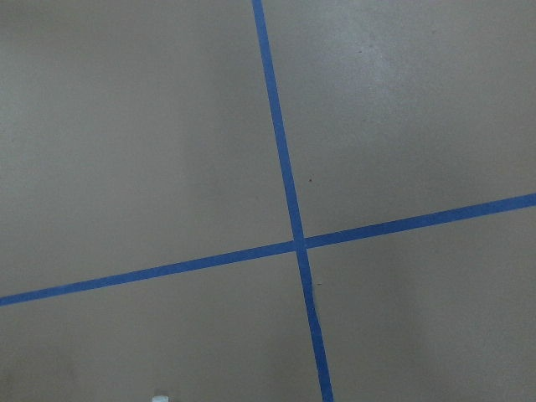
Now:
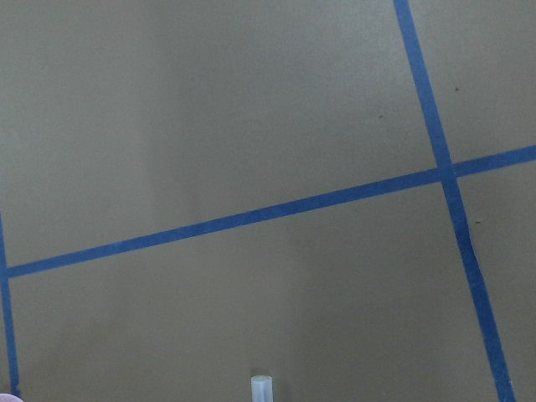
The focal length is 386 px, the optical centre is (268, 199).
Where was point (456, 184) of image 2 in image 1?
[306, 254]
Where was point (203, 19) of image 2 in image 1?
[134, 112]
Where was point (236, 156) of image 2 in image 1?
[152, 221]
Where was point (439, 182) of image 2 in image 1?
[294, 252]
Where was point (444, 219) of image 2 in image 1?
[296, 280]
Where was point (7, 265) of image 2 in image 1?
out of view
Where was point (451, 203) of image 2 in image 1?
[302, 268]
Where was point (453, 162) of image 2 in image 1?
[305, 236]
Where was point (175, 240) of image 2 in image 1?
[104, 285]
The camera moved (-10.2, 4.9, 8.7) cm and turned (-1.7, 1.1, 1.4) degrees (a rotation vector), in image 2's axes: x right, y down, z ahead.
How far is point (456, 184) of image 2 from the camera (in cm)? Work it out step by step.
Match in image 1: (306, 254)
Lens distortion: small
Without the rotation = (306, 254) rotated by (1.7, -1.1, -1.4) degrees = (300, 241)
Shift in x = 300 - 456 = -156 px
Pixels from centre = 300 - 268 = 32 px
Depth = (focal length · move right - pixels from centre · move ahead) / shift = (386 · (-10.2) - 32 · 8.7) / (-156) = (-3937.2 - 278.4) / (-156) = -4215.6 / (-156) = 27.0 cm
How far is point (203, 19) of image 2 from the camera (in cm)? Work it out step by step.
Match in image 1: (134, 112)
Lens distortion: small
Without the rotation = (134, 112) rotated by (1.7, -1.1, -1.4) degrees = (122, 103)
Shift in y = 103 - 19 = 84 px
Pixels from centre = 103 - 199 = -96 px
Depth = (focal length · move down - pixels from centre · move ahead) / shift = (386 · 4.9 - (-96) · 8.7) / 84 = (1891.4 - (-835.2)) / 84 = 2726.6 / 84 = 32.5 cm
